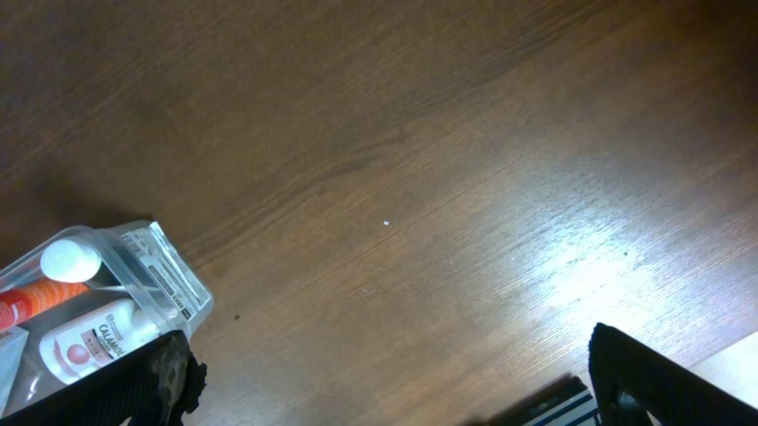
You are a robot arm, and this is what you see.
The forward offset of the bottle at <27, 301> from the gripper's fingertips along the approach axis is 17.2 cm.
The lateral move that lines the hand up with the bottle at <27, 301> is 27.7 cm to the left.
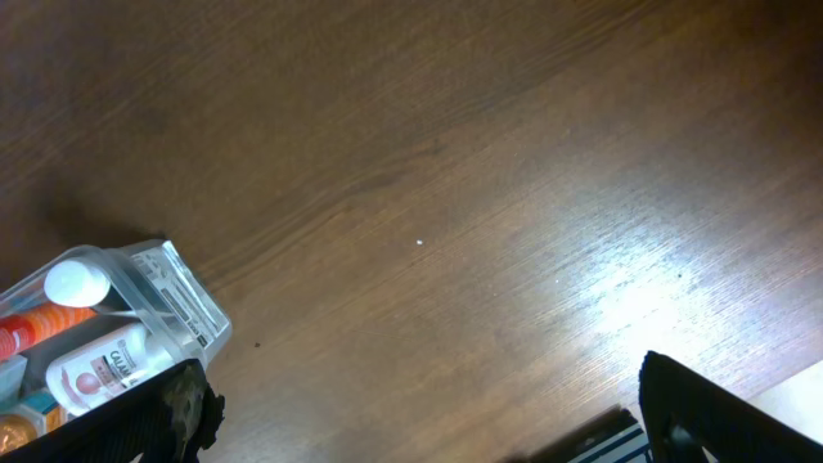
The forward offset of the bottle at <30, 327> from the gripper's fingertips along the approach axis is 17.2 cm.
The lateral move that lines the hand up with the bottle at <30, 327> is 27.8 cm to the left.
